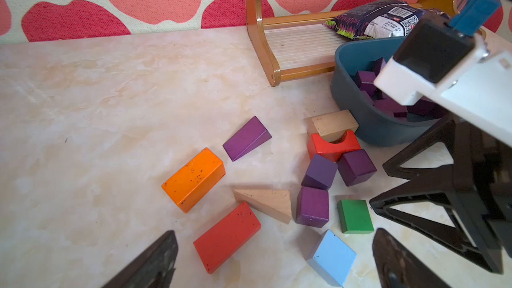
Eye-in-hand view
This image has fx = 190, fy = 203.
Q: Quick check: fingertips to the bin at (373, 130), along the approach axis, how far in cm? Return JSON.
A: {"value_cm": 15.8}
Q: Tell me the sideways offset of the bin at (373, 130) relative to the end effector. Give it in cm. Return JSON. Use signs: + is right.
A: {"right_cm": 13.0}
